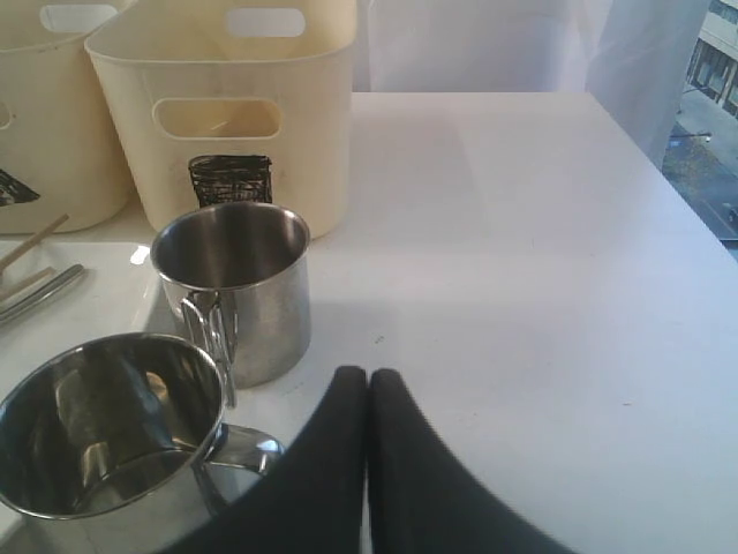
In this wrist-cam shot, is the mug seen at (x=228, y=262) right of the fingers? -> no
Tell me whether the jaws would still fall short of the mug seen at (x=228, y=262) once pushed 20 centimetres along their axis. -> yes
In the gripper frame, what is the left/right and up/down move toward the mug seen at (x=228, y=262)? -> left by 9.1 centimetres / down by 6.9 centimetres
